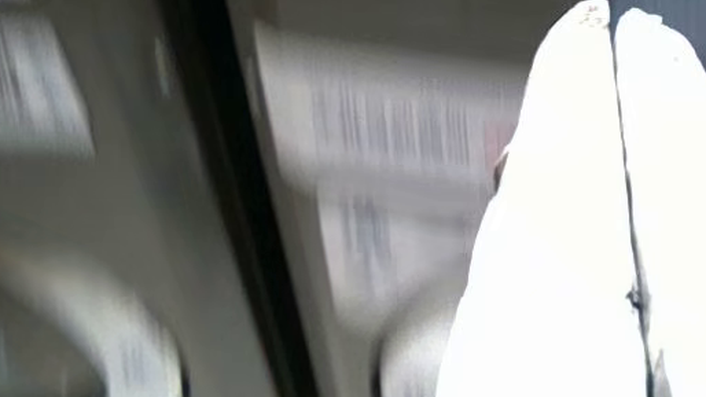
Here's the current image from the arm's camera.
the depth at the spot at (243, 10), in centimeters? 52.7 centimeters
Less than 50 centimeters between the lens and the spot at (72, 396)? no
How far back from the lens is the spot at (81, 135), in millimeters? 646 millimeters
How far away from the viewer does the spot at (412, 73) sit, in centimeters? 52.4 centimeters
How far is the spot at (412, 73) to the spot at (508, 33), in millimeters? 68 millimeters
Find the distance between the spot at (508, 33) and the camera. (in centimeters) 48.0 centimeters
